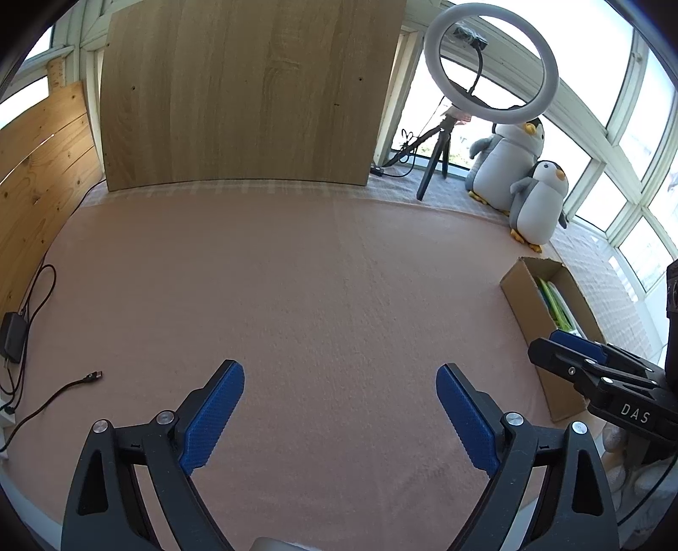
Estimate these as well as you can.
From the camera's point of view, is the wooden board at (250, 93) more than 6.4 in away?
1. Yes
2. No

1

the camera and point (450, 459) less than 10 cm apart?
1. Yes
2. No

2

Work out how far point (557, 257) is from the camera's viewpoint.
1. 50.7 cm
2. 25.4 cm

1

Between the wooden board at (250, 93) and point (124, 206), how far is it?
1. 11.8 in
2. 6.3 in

1

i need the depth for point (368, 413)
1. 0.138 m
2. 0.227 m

2

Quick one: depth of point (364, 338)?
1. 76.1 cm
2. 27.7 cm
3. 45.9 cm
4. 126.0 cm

2

